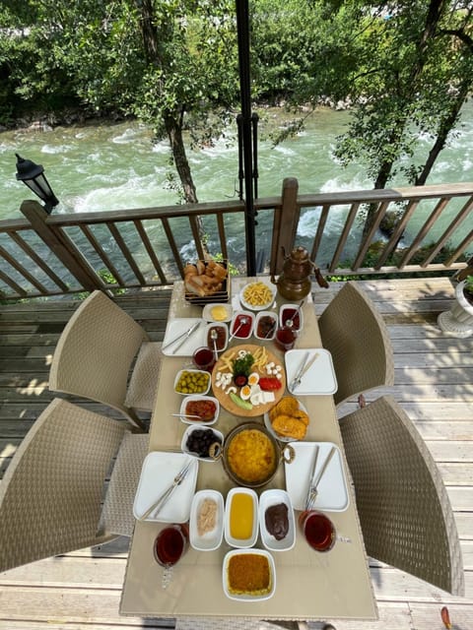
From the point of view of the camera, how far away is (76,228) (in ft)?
27.3

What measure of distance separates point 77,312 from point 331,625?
7.00 ft

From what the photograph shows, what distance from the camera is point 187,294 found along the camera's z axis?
1.90 meters

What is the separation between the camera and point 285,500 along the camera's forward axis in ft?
4.04

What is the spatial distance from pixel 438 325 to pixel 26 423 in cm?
358

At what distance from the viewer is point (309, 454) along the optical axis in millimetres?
1336

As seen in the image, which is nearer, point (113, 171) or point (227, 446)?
point (227, 446)

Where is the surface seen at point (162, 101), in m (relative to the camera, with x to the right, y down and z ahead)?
(-1.06, -3.04, 4.26)

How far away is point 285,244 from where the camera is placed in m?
2.58

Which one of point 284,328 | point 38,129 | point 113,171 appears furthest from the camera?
point 38,129

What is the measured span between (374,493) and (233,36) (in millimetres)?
5509

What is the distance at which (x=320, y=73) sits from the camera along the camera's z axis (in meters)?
4.67

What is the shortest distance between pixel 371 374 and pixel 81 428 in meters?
1.56

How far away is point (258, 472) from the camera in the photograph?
1303 millimetres

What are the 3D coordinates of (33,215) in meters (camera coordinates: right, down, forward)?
(-1.54, -0.76, 2.27)

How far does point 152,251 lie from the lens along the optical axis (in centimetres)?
281

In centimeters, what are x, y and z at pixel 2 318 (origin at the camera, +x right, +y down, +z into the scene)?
(-238, 4, 304)

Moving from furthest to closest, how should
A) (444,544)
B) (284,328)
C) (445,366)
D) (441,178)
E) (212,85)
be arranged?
1. (441,178)
2. (212,85)
3. (445,366)
4. (284,328)
5. (444,544)

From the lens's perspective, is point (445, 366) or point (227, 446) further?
point (445, 366)

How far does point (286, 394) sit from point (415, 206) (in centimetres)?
191

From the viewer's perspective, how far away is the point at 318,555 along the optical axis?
1171mm

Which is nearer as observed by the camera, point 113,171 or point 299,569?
point 299,569

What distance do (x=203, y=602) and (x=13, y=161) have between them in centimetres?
1389
